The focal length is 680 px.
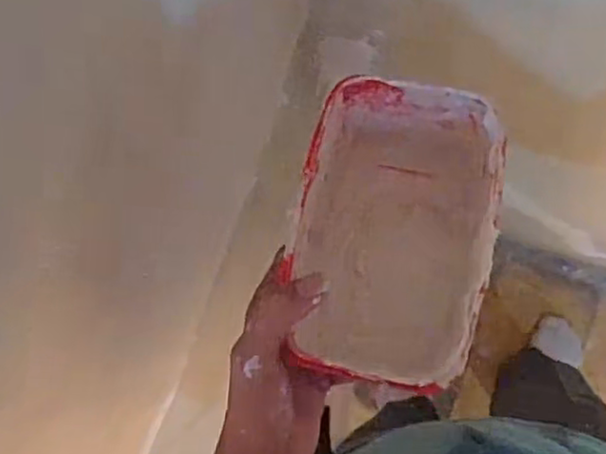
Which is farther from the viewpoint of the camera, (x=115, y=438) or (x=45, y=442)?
(x=115, y=438)

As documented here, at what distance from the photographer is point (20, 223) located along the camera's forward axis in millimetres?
344

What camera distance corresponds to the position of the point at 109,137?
41.4 cm

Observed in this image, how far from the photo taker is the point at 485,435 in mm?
527

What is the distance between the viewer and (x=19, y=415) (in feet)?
1.242

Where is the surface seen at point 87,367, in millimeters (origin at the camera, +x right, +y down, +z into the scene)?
(-137, 90, 436)

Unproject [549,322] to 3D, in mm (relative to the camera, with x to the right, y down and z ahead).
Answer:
(508, 196, 1380)

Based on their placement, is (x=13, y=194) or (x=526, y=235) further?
(x=526, y=235)

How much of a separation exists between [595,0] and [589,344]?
1.080 m

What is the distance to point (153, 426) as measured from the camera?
0.635 m

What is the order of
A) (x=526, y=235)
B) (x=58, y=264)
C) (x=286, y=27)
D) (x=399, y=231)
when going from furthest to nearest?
(x=526, y=235)
(x=286, y=27)
(x=399, y=231)
(x=58, y=264)

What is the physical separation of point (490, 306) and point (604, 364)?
0.265 meters

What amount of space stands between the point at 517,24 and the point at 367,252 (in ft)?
0.819

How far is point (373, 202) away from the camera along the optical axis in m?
0.424

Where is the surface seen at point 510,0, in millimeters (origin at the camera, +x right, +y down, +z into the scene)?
(155, -170, 504)

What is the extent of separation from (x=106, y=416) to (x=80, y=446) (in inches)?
1.11

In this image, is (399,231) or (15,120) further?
(399,231)

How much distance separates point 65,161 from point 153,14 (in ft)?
0.378

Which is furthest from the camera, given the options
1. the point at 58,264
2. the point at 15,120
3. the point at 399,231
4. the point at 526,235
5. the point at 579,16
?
the point at 526,235

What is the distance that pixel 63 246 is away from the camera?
0.385 m

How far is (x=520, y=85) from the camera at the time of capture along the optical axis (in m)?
0.629

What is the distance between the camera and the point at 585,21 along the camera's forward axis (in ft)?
1.636

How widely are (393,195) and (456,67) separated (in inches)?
10.15
